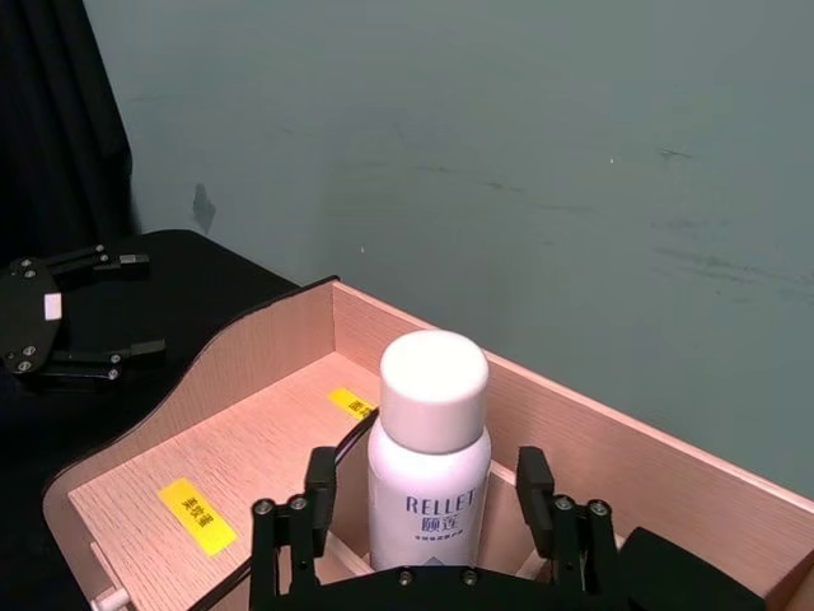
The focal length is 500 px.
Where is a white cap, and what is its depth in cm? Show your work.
Position in the image: (434, 369)
Endpoints: (432, 452), (435, 330)
Apparent size = √((435 − 432)² + (452 − 330)²) = 122 px
True size ≈ 4.0 cm
Distance from the camera = focal length × true size / apparent size = 500 × 4.0 / 122 = 16.4 cm
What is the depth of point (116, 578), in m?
0.210
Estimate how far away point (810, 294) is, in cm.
28.1
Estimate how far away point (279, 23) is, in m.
0.488
